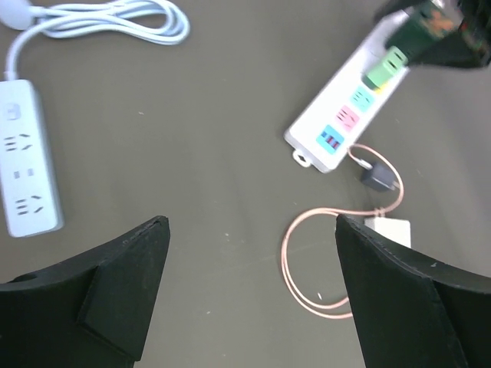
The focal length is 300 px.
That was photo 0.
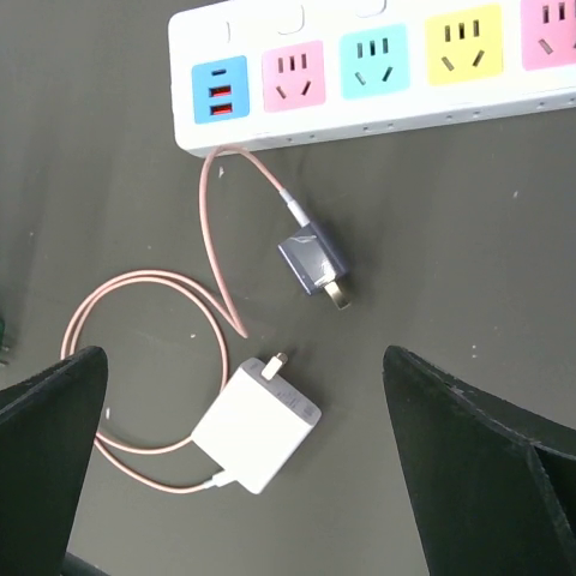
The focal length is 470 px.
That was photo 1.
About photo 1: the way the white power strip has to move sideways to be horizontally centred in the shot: left.
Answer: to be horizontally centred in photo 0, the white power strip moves left.
